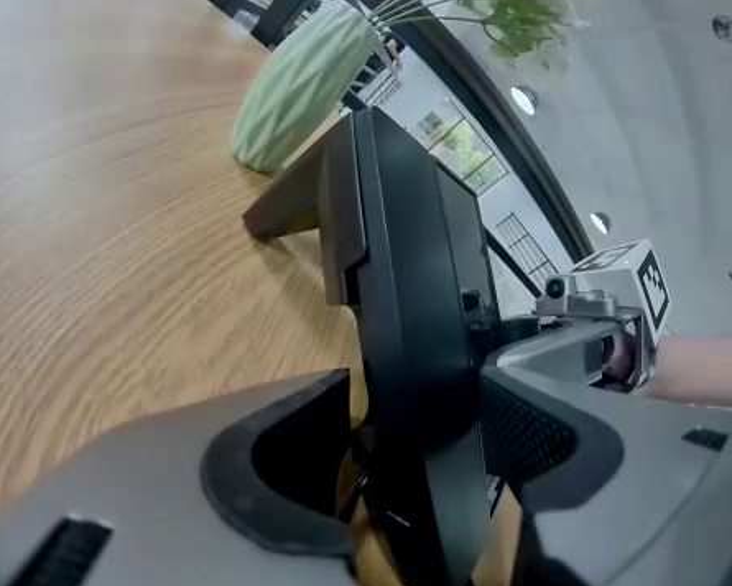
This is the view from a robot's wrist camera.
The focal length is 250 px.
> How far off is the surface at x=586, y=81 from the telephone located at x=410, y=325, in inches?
Approximately 193.4 inches.
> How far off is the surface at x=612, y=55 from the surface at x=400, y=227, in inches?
Approximately 173.4 inches.
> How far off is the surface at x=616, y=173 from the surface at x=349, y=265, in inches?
Approximately 233.4 inches.
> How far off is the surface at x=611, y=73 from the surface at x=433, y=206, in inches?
Approximately 179.2 inches.
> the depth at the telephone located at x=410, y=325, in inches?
Looks like 3.5 inches.
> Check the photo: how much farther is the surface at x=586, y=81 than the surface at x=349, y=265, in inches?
It's 74.4 inches deeper.
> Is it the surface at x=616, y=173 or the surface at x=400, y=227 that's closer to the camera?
That's the surface at x=400, y=227.
